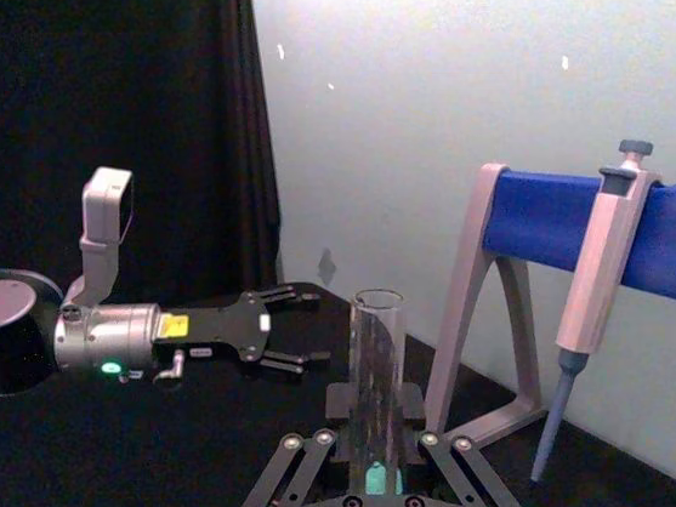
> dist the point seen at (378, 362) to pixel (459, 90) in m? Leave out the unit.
0.495
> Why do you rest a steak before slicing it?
Resting helps the meat hold onto its juices when it's cut.
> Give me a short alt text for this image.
Robot gripper at a lab bench
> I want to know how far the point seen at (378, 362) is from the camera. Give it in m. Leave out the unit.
0.138
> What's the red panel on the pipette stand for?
The panel on the stand is blue, not red, and it looks like the crossbar the pipette hangs on.
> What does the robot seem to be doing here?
Handling a clear glass cylinder
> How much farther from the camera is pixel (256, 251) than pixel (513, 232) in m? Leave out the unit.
0.676
